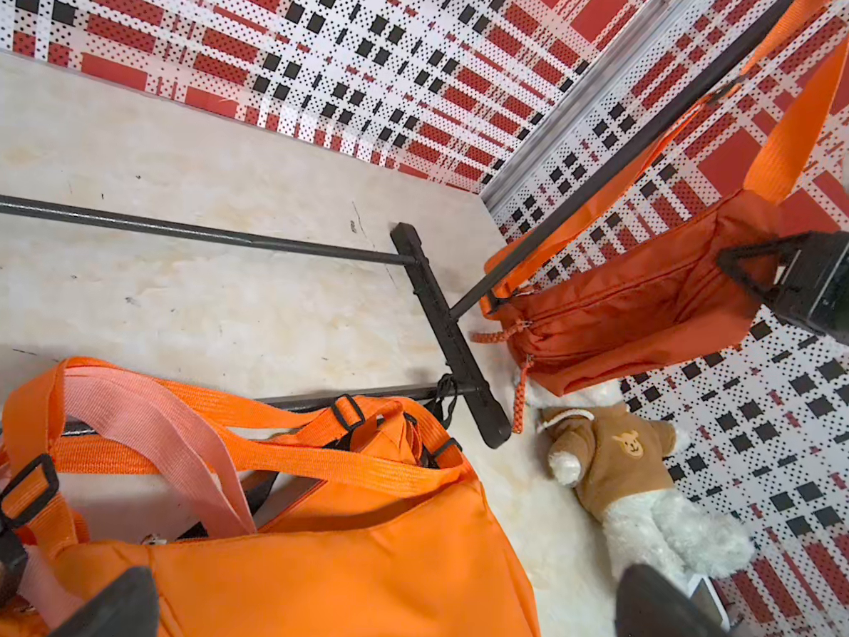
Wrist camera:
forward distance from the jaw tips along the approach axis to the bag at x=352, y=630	97 mm.
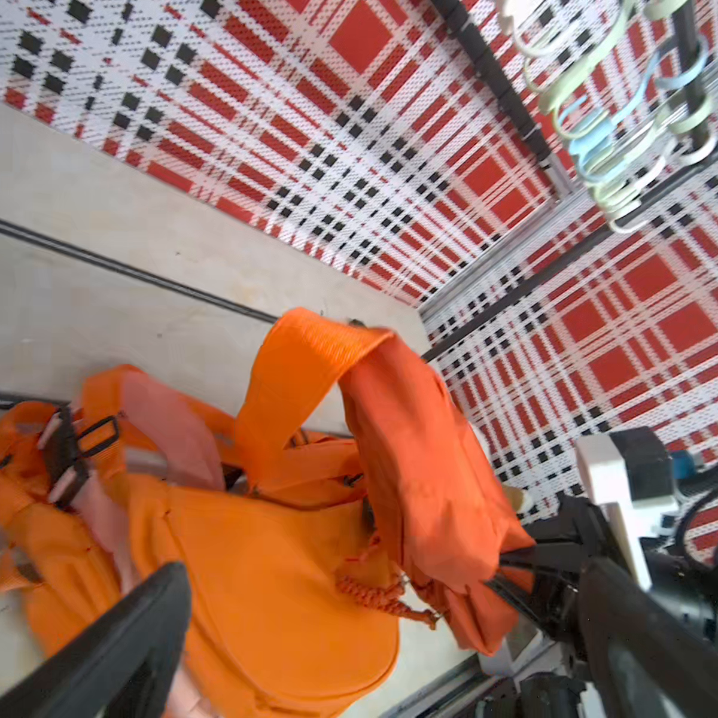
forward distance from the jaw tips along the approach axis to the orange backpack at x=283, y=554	177 mm.
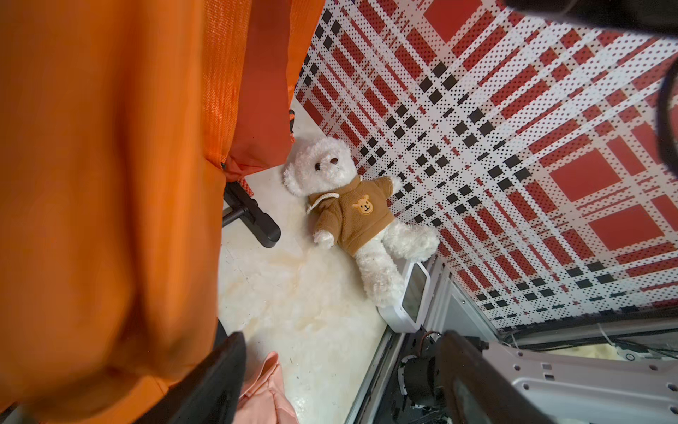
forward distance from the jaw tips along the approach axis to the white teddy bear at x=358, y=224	299 mm.
